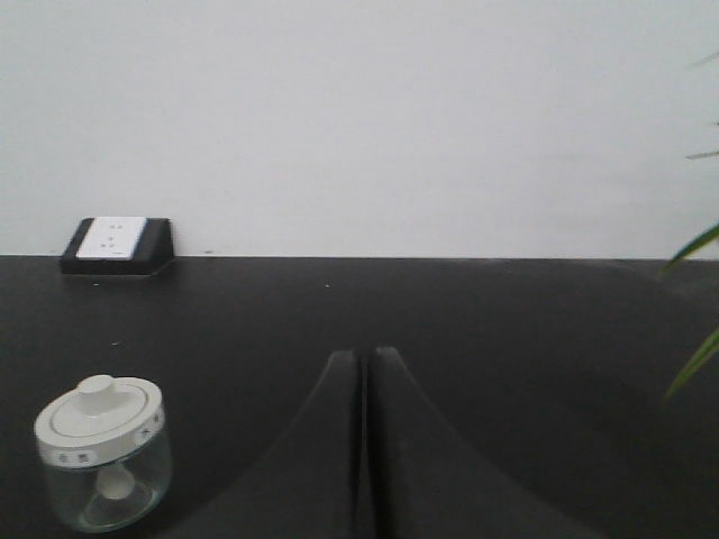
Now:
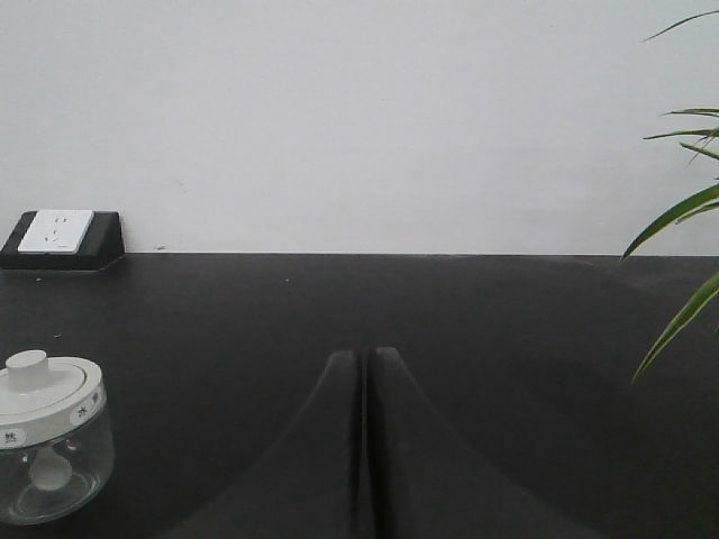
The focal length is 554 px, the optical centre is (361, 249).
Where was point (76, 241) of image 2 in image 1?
[131, 248]
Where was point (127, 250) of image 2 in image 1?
[176, 254]
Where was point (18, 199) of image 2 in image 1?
[76, 206]
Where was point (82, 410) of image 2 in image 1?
[145, 431]
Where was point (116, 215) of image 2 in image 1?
[167, 221]
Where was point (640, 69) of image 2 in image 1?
[687, 70]
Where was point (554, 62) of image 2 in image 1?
[597, 65]
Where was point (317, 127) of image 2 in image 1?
[356, 135]
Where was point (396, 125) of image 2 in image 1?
[434, 131]
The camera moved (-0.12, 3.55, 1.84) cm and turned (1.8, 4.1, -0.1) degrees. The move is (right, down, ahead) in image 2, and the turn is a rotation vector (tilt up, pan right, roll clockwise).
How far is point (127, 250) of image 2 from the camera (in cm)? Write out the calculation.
Same point in image 1: (176, 254)
Lens distortion: small
Without the rotation = (176, 254) rotated by (-1.8, -4.1, 0.1) degrees = (131, 271)
Disparity in y = 271 - 250 = 21 px
Pixels from centre = 271 - 249 = 22 px
Depth = (focal length * move down - pixels from centre * move ahead) / disparity = (554 * 3.55 - 22 * 1.84) / 21 = (1966.7 - 40.48) / 21 = 1926.22 / 21 = 91.7 cm
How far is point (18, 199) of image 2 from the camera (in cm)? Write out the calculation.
Same point in image 1: (76, 206)
Lens distortion: small
Without the rotation = (76, 206) rotated by (-1.8, -4.1, 0.1) degrees = (25, 222)
Disparity in y = 222 - 199 = 23 px
Pixels from centre = 222 - 249 = -27 px
Depth = (focal length * move down - pixels from centre * move ahead) / disparity = (554 * 3.55 - (-27) * 1.84) / 23 = (1966.7 - (-49.68)) / 23 = 2016.38 / 23 = 87.7 cm
